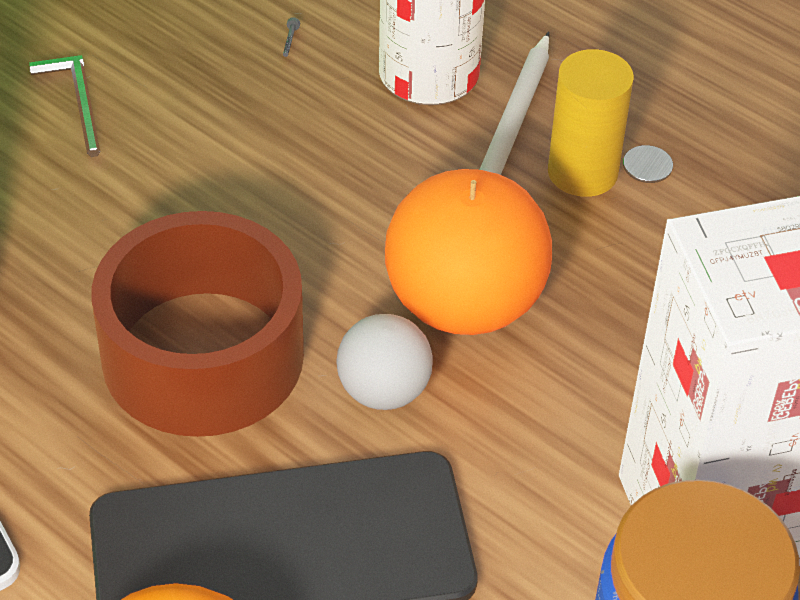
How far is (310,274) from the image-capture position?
89.8cm

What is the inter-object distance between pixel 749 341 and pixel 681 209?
10.88 inches

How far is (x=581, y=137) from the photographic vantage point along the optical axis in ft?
2.973

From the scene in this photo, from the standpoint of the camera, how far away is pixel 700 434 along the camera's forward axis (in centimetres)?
70.7

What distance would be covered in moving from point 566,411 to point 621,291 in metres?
0.079

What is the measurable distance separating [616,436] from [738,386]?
6.38 inches

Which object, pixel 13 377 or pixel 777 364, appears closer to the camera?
pixel 777 364

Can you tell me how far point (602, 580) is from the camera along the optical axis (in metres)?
0.672

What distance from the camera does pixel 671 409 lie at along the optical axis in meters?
0.735

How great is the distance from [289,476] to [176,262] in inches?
4.85

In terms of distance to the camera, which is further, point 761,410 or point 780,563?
point 761,410

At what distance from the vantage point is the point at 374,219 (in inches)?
36.32

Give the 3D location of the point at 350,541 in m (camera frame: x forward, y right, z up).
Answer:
(0.790, -0.021, -0.102)

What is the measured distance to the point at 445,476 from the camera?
2.666ft

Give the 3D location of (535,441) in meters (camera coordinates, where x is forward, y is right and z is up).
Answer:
(0.836, 0.060, -0.063)

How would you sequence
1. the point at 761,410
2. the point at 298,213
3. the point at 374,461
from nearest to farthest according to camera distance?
the point at 761,410 < the point at 374,461 < the point at 298,213

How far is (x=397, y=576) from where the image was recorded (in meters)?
0.779

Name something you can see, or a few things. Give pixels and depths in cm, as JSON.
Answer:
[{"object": "pen", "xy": [516, 108], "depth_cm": 96.1}, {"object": "bolt", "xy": [292, 27], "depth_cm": 100.6}]
